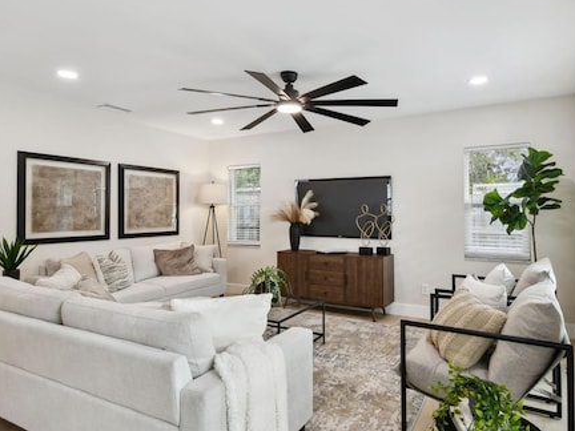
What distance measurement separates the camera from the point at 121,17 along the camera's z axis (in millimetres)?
2552

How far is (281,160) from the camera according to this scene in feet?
19.5

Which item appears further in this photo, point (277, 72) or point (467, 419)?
point (277, 72)

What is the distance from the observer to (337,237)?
17.7 ft

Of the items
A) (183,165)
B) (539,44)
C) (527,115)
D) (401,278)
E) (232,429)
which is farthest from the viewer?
(183,165)

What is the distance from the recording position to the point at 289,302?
5479 mm

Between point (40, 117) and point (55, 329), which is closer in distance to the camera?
point (55, 329)

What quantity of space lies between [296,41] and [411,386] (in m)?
2.42

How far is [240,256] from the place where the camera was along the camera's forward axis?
252 inches

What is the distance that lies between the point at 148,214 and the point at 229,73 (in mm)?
2808

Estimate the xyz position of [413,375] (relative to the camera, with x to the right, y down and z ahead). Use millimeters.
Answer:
(732, 922, 2212)

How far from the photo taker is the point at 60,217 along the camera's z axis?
455 cm

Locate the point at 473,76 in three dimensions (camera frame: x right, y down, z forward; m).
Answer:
(1.72, -1.28, 3.41)

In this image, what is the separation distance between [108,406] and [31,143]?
3.49m

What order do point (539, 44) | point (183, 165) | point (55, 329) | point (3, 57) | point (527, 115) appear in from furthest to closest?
point (183, 165) > point (527, 115) > point (3, 57) > point (539, 44) > point (55, 329)

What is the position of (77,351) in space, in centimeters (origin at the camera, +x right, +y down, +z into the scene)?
(-100, 65, 196)

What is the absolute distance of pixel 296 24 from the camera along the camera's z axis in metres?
2.54

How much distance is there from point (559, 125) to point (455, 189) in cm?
127

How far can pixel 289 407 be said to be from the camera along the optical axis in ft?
6.83

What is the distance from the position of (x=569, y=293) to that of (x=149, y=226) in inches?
206

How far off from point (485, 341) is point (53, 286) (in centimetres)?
342

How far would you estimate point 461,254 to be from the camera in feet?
14.9

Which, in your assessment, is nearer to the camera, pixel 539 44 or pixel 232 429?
pixel 232 429
